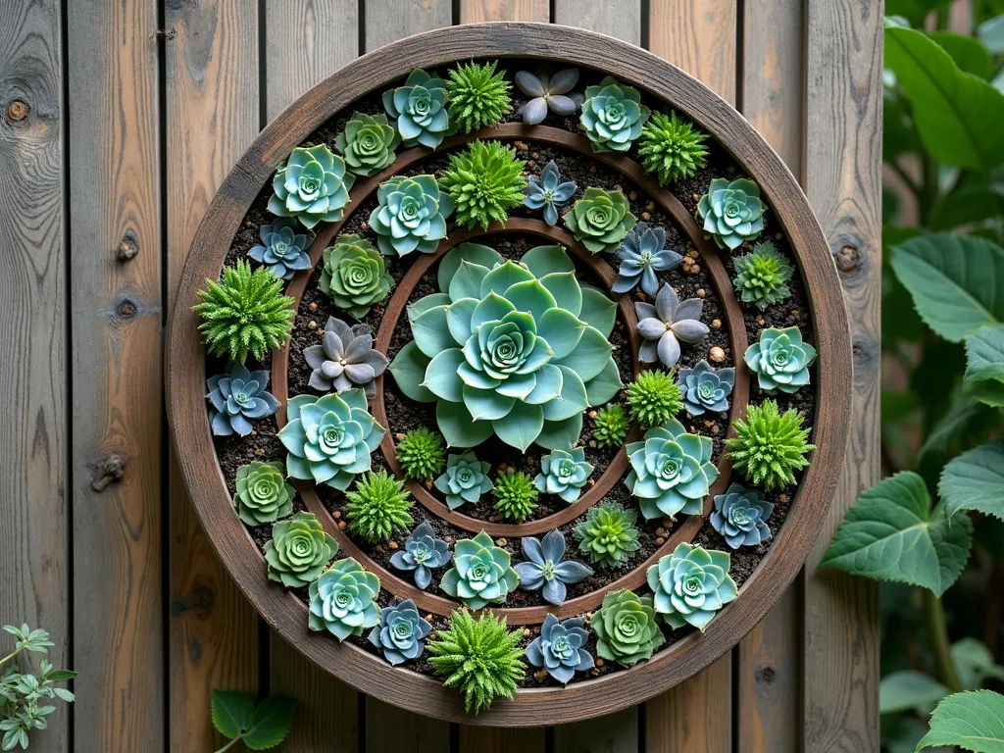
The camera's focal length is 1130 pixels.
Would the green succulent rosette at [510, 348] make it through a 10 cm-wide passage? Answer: no
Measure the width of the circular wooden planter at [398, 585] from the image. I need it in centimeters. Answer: roughly 59.6 cm
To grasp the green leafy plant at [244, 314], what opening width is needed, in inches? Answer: Around 3.4 in across.
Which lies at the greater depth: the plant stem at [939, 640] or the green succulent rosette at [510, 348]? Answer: The plant stem lies farther out.
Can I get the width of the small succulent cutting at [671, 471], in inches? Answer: 3.2 in
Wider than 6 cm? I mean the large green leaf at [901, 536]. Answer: yes
